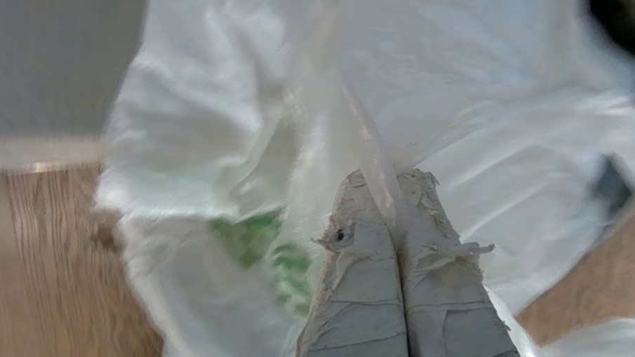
If I'm looking through this camera, how far away is the point at (x=112, y=267) (centimetres)? Number only. 70.9
How far away does the point at (x=16, y=353) sit from the point where this was shot (centimetres)? Number only. 78.4
Let me know the depth of the point at (x=28, y=170). In centimetres, please. Number only. 74.3
